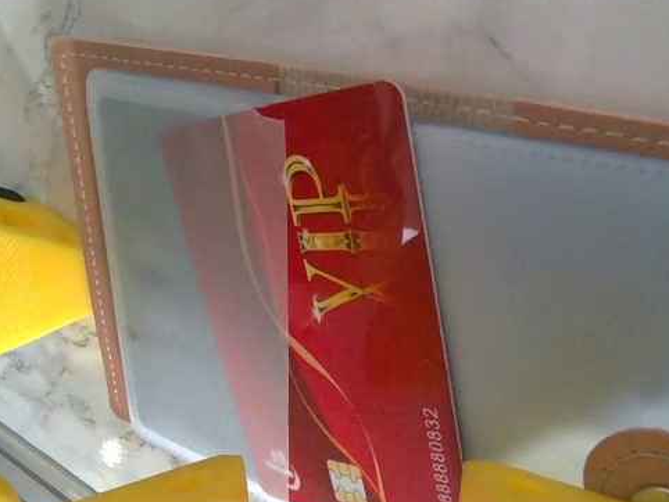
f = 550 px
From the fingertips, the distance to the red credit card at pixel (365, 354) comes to 2.2 centimetres.
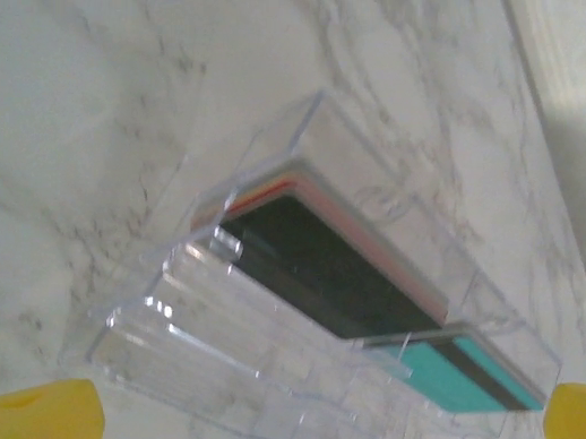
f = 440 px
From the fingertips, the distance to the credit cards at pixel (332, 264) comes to 6.0 centimetres.
